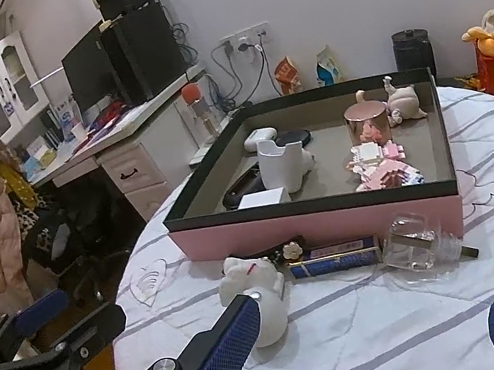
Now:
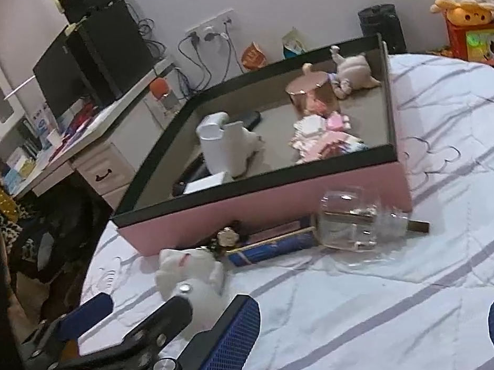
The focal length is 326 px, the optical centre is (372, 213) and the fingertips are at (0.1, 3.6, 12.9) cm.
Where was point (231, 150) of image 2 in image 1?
[291, 168]
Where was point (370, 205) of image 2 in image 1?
[429, 230]
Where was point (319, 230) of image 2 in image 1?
[383, 250]
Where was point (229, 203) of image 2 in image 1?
[294, 220]
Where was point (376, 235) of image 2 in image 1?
[433, 258]
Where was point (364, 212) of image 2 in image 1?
[425, 237]
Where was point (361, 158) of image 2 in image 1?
[425, 190]
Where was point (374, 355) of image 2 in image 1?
[432, 360]
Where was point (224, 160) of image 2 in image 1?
[283, 177]
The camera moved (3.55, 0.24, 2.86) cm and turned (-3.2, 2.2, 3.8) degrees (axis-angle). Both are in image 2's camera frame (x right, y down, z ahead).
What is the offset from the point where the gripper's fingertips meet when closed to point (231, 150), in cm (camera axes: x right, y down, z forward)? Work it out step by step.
Match in image 1: (291, 168)
Lens distortion: too large to triangulate
Depth by eye ~ 28.6 cm
Right of the camera ~ -13.4 cm
Down from the camera ~ -6.1 cm
From the fingertips = (right, down, depth) - fingertips = (-13.4, -6.1, 28.6) - (0.1, 3.6, 12.9) = (-13.5, -9.7, 15.7) cm
Between the fingers? no
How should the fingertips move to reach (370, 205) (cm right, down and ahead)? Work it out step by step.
Match in image 1: (429, 230)
Lens distortion: small
With the camera's turn undone = (429, 230) rotated by (3.2, -2.2, -3.8) degrees = (417, 208)
Parallax in x = 417 - 370 = 47 px
Pixels from centre = 417 - 372 = 45 px
Depth = (focal length * move right - pixels from centre * move ahead) / parallax = (326 * 3.55 - 45 * 2.86) / 47 = (1157.3 - 128.7) / 47 = 1028.6 / 47 = 21.9 cm
Right of the camera = (x - centre x) * depth / focal length = (370 - 372) * 21.9 / 326 = -0.1 cm
Down from the camera = (y - centre y) * depth / focal length = (205 - 213) * 21.9 / 326 = -0.5 cm
From the fingertips = (right, down, depth) - fingertips = (-0.1, -0.5, 21.9) - (0.1, 3.6, 12.9) = (-0.2, -4.1, 9.0) cm
Between the fingers? no
